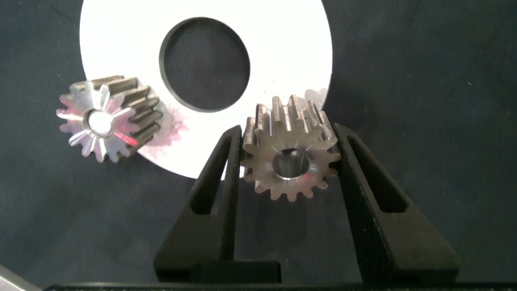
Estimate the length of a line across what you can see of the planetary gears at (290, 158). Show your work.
Physical size ≈ 4.6 cm
Edges: (287, 198), (295, 96)
Apparent size = sqrt((295 - 287)^2 + (198 - 96)^2) = 102 px
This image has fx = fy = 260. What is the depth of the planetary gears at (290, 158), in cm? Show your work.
Distance from the camera = focal length * physical size / apparent size = 260 * 4.6 / 102 = 11.7 cm
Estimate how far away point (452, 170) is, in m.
0.162
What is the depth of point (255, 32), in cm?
13.5
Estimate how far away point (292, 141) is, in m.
0.104
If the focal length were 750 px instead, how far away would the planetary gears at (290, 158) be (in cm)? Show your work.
Distance from the camera = focal length * physical size / apparent size = 750 * 4.6 / 102 = 33.8 cm
